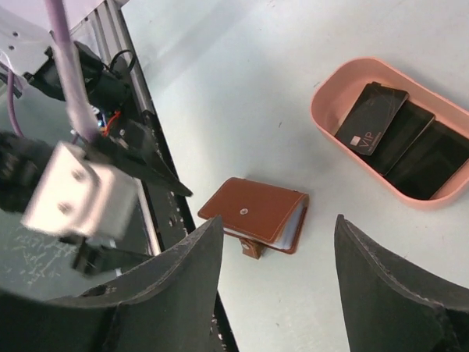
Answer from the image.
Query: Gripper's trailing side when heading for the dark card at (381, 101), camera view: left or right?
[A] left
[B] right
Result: A
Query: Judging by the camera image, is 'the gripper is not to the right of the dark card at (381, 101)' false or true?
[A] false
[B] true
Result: B
